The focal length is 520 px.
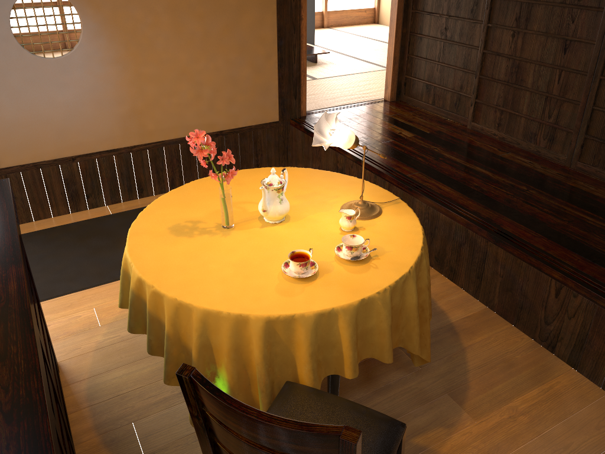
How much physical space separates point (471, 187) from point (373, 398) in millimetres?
1569

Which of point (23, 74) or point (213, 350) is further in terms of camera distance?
point (23, 74)

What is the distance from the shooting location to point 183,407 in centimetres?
231

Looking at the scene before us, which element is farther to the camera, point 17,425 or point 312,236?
point 312,236

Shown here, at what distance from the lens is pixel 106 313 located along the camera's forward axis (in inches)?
114

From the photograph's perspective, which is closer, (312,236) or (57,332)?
(312,236)

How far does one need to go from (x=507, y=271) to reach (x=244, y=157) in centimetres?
245

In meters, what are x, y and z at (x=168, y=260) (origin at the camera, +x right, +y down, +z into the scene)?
(-0.54, 0.19, 2.10)

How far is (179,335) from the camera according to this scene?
1.94 m

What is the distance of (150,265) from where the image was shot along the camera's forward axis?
2061mm

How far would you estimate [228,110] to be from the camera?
13.9 ft

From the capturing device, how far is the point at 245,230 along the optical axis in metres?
2.31

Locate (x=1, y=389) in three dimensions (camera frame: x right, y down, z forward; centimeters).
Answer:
(-65, 39, 114)

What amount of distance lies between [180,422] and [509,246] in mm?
1805

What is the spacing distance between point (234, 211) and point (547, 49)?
2516mm

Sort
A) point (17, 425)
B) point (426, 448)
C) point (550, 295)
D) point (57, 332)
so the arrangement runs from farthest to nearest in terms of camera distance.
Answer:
point (57, 332) → point (550, 295) → point (426, 448) → point (17, 425)

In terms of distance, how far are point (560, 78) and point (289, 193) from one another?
7.09 feet

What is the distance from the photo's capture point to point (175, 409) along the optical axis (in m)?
2.30

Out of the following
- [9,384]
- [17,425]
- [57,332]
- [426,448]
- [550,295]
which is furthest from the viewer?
[57,332]

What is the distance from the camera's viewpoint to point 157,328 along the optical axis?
202 cm

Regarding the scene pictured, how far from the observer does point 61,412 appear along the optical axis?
73.4 inches

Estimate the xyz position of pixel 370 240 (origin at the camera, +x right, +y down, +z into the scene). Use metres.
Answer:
(0.29, 0.12, 2.23)

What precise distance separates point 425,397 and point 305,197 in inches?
42.8
